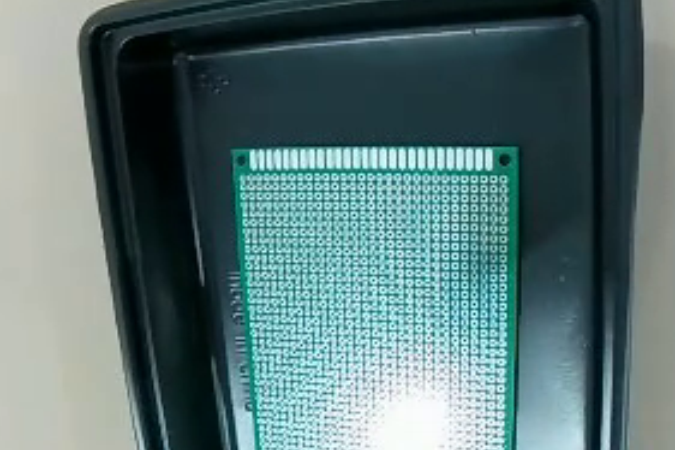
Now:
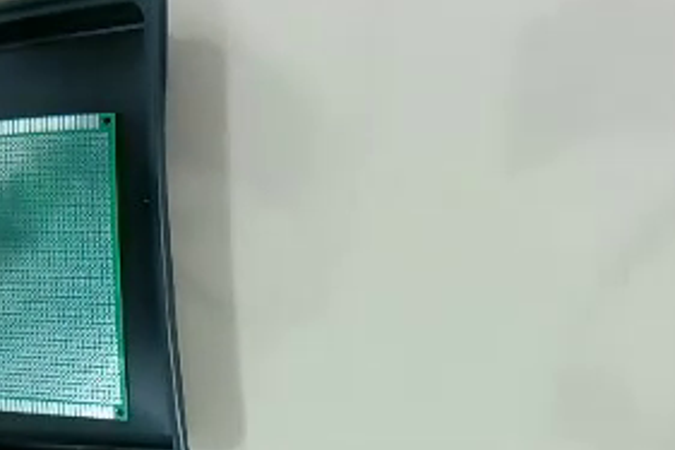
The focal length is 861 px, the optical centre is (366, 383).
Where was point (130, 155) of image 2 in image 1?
[542, 209]
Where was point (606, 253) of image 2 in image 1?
out of view
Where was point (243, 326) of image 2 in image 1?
out of view
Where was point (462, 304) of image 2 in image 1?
out of view
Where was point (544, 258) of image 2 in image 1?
out of view
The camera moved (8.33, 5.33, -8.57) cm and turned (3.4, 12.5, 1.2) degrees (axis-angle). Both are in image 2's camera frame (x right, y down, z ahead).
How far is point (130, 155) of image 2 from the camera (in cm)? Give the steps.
Match in image 1: (542, 209)
Lens distortion: too large to triangulate
Depth by eye: about 30.4 cm
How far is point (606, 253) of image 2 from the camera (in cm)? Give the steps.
Match in image 1: out of view, so can't triangulate
Depth by eye: about 29.3 cm
